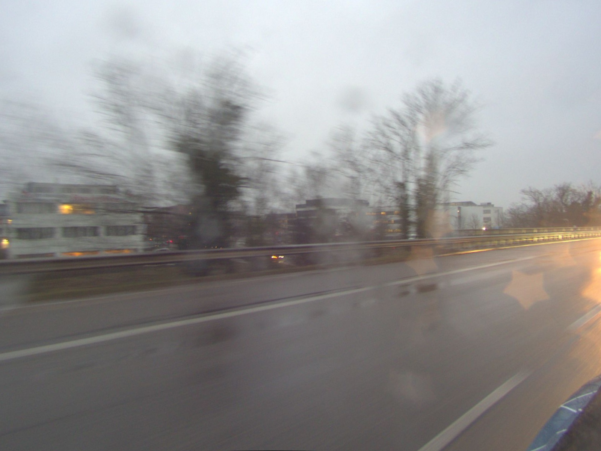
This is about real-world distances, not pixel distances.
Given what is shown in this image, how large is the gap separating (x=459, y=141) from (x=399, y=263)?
11.8 m

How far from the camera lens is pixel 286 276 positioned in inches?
411

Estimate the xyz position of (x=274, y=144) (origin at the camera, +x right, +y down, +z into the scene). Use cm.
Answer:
(-121, -356, 1684)

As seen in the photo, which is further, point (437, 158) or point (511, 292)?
point (437, 158)

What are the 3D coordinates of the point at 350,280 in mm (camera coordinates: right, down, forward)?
(1279, 1375, 9847)

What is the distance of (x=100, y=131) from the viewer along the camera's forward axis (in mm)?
14509

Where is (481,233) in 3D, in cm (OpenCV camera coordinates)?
(1149, 50, 2468)

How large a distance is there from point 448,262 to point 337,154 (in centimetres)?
1289

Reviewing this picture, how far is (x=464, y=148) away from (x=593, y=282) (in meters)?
16.5

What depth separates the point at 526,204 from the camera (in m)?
58.2

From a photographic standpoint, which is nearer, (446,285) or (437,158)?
(446,285)

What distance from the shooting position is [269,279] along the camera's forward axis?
10004 mm

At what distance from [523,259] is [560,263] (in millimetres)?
1709

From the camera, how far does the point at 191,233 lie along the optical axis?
1711 cm

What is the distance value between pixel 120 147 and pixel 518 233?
24.9 meters

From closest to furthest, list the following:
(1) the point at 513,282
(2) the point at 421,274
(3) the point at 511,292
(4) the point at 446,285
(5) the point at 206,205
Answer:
(3) the point at 511,292
(4) the point at 446,285
(1) the point at 513,282
(2) the point at 421,274
(5) the point at 206,205

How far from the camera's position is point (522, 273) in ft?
37.3

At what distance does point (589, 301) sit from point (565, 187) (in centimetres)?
5437

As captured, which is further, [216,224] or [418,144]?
[418,144]

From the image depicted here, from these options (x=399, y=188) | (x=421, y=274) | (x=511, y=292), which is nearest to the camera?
(x=511, y=292)

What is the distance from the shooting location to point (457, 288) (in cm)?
868

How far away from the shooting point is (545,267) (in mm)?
12908

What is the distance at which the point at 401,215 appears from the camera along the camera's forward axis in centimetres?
2386
